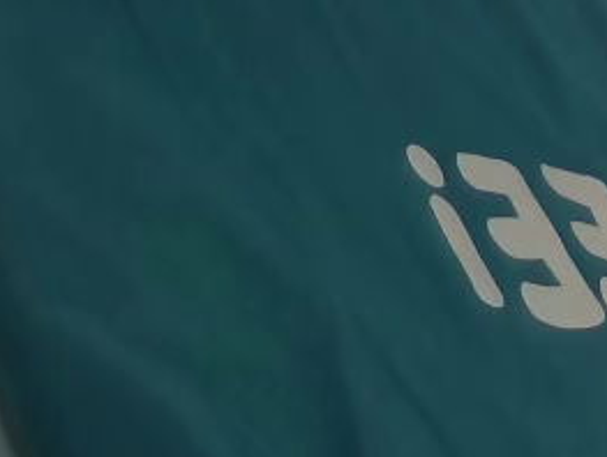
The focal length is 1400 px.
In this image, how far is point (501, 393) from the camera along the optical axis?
12.82 inches

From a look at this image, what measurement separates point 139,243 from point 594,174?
205 millimetres

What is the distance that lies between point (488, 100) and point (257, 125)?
112 mm

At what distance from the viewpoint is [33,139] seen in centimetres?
26.7

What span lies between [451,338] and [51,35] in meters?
0.11

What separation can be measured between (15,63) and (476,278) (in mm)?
131

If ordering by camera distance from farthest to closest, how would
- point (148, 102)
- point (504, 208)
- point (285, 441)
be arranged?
point (504, 208) → point (148, 102) → point (285, 441)

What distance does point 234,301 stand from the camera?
0.915ft

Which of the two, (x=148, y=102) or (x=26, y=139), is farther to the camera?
(x=148, y=102)

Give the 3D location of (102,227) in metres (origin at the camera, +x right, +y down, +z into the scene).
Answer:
(-0.038, 0.000, 0.266)

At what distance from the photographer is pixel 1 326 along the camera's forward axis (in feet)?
0.77

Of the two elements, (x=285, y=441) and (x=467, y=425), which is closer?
(x=285, y=441)

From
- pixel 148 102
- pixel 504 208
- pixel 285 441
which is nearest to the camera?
pixel 285 441

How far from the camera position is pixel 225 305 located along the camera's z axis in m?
0.28

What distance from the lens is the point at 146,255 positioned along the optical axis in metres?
0.27

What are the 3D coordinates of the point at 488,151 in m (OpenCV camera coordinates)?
(0.050, -0.021, 0.399)

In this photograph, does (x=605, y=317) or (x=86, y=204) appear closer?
(x=86, y=204)

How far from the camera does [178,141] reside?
0.30m

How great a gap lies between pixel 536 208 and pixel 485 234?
0.110ft

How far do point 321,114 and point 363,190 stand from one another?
0.02m

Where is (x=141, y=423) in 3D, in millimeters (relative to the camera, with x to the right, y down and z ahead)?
(-28, 34, 240)

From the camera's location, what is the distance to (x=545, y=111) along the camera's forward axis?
44.3cm

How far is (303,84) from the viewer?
353 millimetres
